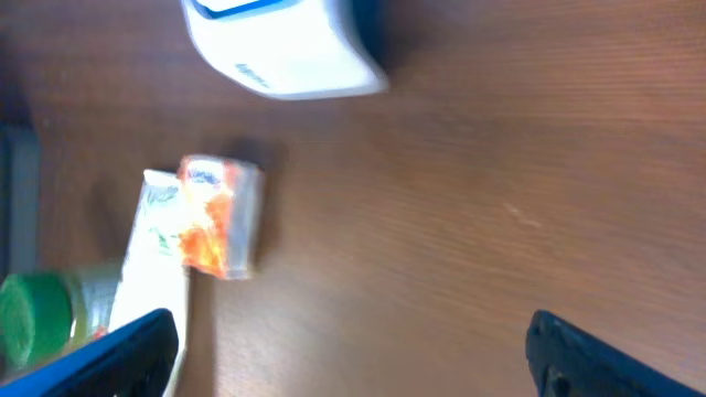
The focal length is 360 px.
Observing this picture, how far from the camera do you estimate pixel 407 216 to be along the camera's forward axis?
0.193 m

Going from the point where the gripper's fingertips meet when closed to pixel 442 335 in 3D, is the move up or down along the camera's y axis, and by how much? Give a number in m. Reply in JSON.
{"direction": "down", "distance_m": 0.037}

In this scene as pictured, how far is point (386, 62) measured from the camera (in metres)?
0.198

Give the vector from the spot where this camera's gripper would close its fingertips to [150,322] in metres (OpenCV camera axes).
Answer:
(-0.047, -0.005, -0.011)

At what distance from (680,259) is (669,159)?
39 millimetres

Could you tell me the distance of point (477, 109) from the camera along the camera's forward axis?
0.174 meters

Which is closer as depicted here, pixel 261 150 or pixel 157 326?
pixel 157 326

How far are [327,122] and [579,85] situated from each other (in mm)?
131

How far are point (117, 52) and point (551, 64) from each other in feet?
1.233

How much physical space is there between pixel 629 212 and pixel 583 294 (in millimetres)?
39

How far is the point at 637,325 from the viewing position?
0.143 meters

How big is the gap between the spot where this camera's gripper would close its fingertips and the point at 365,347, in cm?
12.6

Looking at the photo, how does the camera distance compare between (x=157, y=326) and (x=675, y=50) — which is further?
(x=675, y=50)

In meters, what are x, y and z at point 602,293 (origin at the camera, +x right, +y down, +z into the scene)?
(0.106, 0.041, 0.149)

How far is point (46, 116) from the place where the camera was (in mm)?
433

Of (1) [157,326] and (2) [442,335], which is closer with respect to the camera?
(1) [157,326]

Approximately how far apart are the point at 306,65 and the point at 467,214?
0.110m

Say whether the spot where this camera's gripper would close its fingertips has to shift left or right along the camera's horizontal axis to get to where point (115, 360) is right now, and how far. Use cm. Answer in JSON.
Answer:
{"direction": "left", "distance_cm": 4.7}

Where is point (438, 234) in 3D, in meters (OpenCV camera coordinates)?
(0.046, 0.019, 0.185)

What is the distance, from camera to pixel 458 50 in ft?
0.582

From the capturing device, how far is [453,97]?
0.179 m

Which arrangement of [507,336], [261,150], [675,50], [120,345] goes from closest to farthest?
1. [120,345]
2. [675,50]
3. [507,336]
4. [261,150]

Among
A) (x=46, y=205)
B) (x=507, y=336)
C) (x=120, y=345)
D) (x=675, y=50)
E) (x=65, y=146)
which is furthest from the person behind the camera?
(x=46, y=205)

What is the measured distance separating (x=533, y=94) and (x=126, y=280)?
0.288 meters

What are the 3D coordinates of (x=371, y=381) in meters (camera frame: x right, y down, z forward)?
(0.012, 0.107, 0.208)

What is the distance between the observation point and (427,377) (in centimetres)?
19.0

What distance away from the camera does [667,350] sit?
139mm
